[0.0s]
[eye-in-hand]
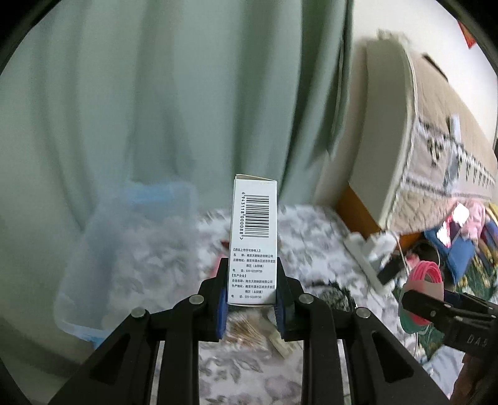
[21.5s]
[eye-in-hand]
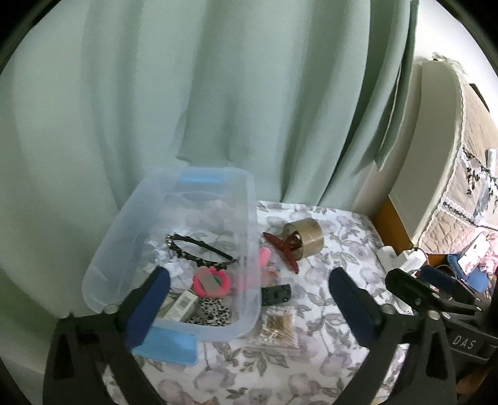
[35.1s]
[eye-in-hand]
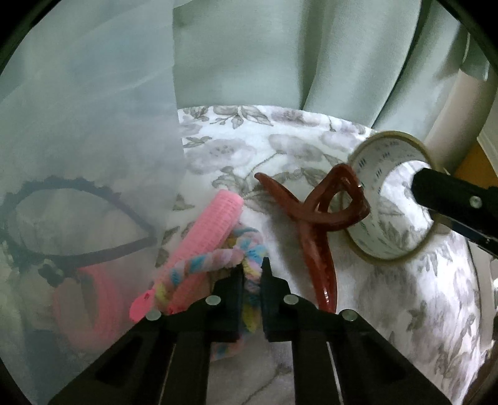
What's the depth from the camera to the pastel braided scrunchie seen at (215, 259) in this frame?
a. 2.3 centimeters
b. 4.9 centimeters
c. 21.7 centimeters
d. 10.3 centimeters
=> d
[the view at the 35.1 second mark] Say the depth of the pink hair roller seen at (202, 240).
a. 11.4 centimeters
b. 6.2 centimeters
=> a
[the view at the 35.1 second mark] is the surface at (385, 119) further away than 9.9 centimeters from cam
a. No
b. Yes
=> b
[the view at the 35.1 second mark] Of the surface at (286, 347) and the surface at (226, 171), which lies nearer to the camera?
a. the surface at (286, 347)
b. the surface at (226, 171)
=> a
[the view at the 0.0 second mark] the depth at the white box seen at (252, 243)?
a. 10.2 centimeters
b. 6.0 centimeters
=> a
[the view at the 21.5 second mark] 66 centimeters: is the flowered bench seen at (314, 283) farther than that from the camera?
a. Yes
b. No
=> b
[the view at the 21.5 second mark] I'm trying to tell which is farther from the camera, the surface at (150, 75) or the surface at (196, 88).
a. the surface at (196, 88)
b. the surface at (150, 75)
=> a
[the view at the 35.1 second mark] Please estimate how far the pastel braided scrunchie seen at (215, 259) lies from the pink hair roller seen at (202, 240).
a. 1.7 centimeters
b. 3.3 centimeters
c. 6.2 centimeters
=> a
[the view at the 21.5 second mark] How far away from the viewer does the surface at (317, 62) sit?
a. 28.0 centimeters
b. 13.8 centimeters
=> a
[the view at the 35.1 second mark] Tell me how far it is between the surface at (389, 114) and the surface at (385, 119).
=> 1.2 centimeters.
